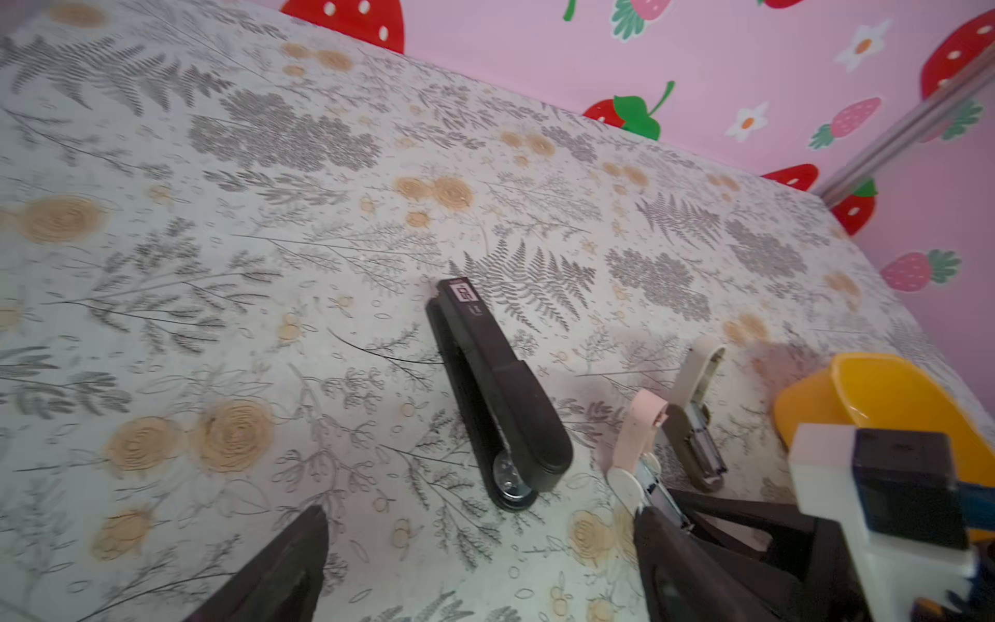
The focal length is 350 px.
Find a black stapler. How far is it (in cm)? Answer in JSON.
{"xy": [523, 450], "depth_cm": 18.3}
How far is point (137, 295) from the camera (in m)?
0.217
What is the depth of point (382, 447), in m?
0.217
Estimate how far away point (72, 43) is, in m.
0.301
